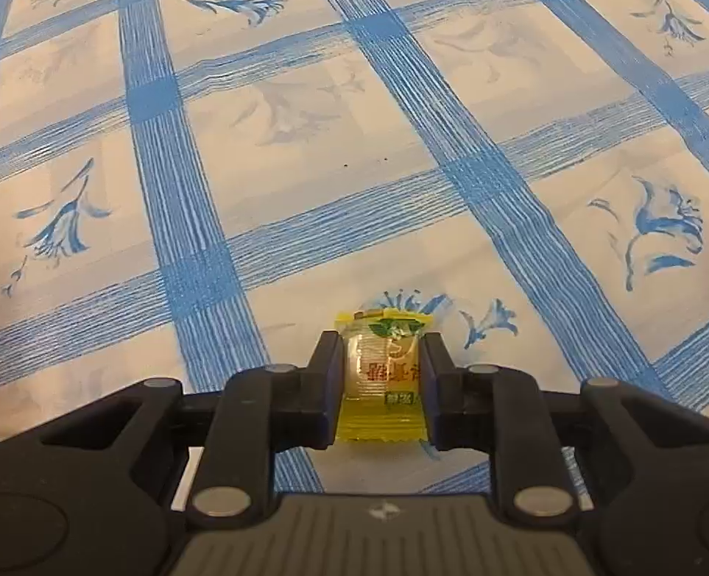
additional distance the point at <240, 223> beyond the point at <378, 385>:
68 millimetres
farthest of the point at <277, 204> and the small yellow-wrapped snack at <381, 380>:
the point at <277, 204>
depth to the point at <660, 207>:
204 millimetres
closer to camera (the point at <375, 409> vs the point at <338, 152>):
the point at <375, 409>
